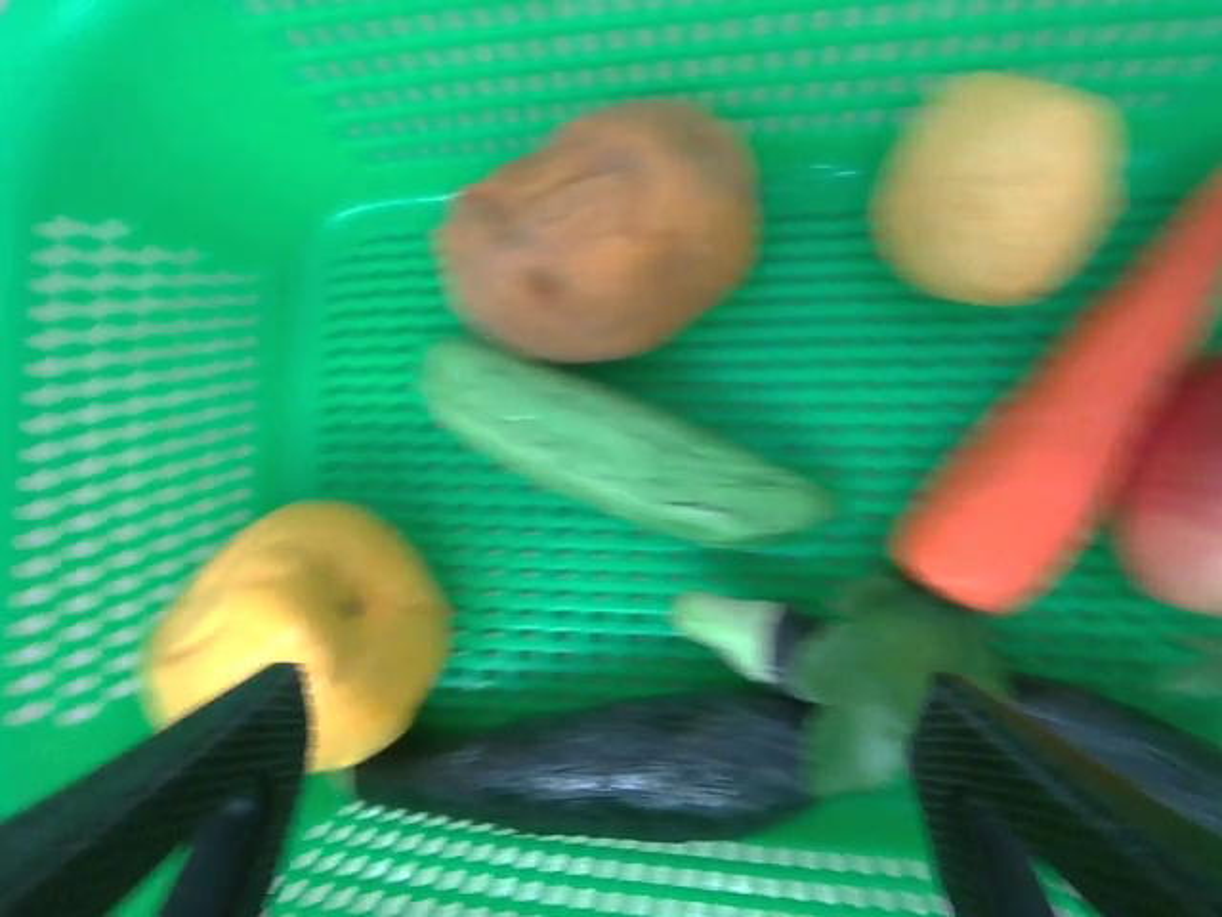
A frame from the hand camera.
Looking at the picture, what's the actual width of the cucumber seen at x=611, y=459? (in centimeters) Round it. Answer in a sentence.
To grasp the cucumber seen at x=611, y=459, the gripper must open about 3 cm.
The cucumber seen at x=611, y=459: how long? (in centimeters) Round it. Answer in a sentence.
Lengthwise, the cucumber seen at x=611, y=459 comes in at around 12 cm.
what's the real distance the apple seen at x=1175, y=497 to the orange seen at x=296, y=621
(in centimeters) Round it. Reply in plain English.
Straight-line distance, the apple seen at x=1175, y=497 to the orange seen at x=296, y=621: 22 cm.
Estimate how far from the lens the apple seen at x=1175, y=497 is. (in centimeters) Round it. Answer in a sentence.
The distance between the lens and the apple seen at x=1175, y=497 is 18 cm.
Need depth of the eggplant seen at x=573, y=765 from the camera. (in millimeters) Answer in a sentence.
The distance between the lens and the eggplant seen at x=573, y=765 is 204 mm.
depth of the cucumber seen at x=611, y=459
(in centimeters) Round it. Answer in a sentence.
The cucumber seen at x=611, y=459 is at a depth of 20 cm.
